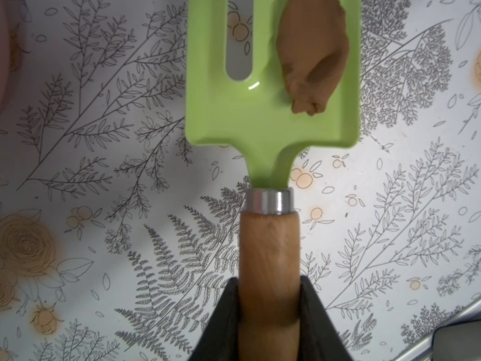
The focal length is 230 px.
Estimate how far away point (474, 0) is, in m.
0.14
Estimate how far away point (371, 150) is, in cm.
15.3
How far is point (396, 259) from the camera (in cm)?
16.9
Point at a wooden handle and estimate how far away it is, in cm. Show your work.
Location: (269, 234)
Edges: (238, 286), (299, 286)
Size in pixels = 299 - 238 = 61 px
True size ≈ 2.1 cm
Depth = focal length × true size / size in pixels = 230 × 2.1 / 61 = 7.9 cm
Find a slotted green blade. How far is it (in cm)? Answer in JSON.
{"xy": [238, 114], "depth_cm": 9.0}
